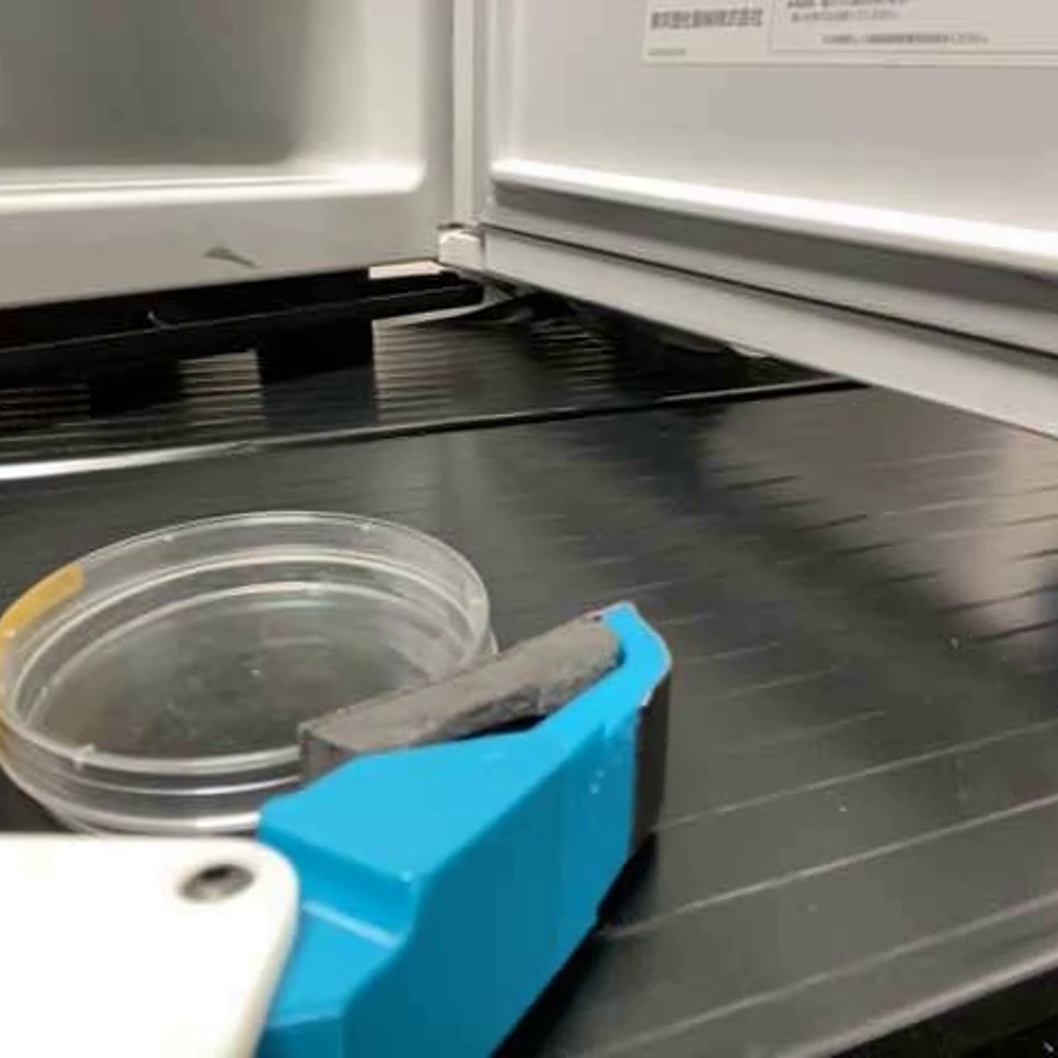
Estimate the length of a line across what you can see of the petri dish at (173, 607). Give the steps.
Physical size: about 10.0 cm
Opposite edges: (22, 791), (400, 524)
Size in the image = sqrt((400 - 22)^2 + (791 - 524)^2) = 463 px
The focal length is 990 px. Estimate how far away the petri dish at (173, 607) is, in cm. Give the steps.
Depth = focal length * physical size / size in the image = 990 * 10.0 / 463 = 21.4 cm
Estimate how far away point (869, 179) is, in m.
0.280
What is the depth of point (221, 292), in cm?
40.7
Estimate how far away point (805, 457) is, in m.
0.348
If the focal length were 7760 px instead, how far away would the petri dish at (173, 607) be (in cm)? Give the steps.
Depth = focal length * physical size / size in the image = 7760 * 10.0 / 463 = 167.6 cm
